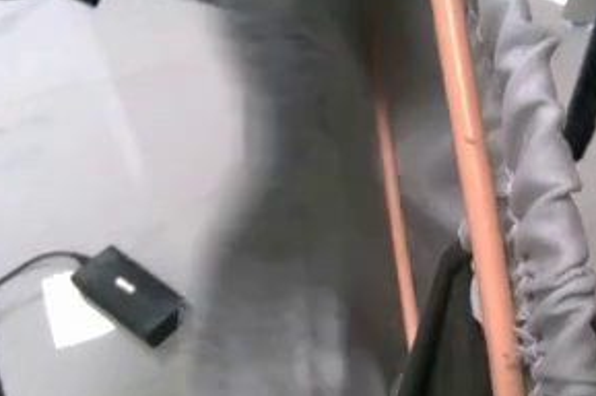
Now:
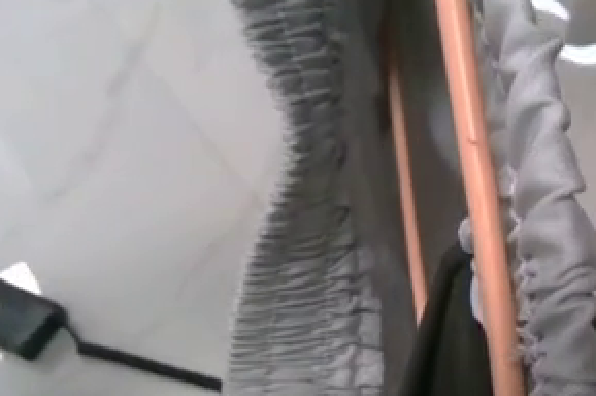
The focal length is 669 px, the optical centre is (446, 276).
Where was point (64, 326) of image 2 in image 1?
[185, 323]
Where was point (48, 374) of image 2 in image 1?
[163, 363]
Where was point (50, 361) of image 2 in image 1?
[167, 352]
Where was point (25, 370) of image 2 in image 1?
[147, 356]
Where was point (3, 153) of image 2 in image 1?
[164, 158]
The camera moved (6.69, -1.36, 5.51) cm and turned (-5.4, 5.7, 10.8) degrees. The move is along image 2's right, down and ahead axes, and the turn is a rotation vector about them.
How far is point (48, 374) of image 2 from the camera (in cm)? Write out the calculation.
In image 1: (163, 363)
Lens distortion: too large to triangulate
Depth by eye ≈ 107.6 cm
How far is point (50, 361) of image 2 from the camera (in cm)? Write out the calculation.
In image 1: (167, 352)
Lens distortion: too large to triangulate
Depth by eye ≈ 108.6 cm
